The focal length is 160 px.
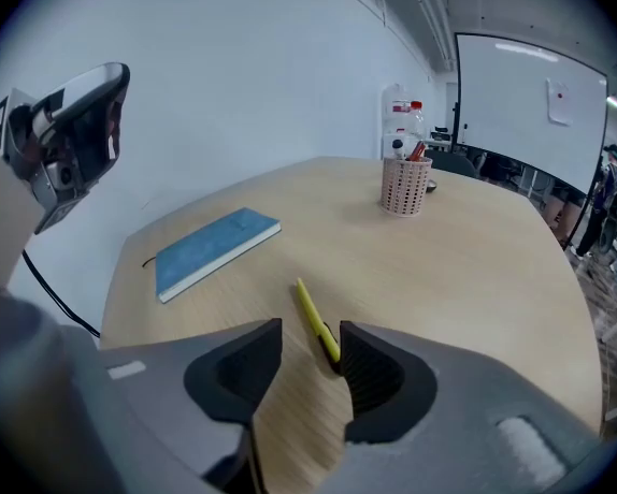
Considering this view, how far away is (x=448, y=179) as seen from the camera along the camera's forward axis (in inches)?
16.09

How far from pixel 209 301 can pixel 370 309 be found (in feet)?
0.586

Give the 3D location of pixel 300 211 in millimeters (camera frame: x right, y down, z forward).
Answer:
(-17, -74, 326)

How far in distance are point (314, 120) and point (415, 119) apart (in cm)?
60.6

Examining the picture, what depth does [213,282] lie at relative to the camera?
0.194 metres

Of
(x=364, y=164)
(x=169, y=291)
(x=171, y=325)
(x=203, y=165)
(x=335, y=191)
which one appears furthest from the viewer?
(x=364, y=164)

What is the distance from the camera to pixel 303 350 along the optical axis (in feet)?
0.398

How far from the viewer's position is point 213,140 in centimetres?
49.1

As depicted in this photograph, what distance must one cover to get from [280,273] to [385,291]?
0.122 m

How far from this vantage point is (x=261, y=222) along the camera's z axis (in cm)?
27.8

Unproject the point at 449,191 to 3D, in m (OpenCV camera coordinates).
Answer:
(0.377, -0.148, 0.336)

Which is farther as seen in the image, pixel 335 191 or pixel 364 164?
pixel 364 164

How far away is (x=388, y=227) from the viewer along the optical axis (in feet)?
0.804

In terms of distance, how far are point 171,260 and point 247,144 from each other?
0.578m

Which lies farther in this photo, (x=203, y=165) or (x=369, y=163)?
(x=369, y=163)

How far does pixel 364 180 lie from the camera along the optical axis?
0.439 metres

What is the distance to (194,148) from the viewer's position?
0.457m

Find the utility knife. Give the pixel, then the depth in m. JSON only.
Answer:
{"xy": [316, 319], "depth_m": 0.135}
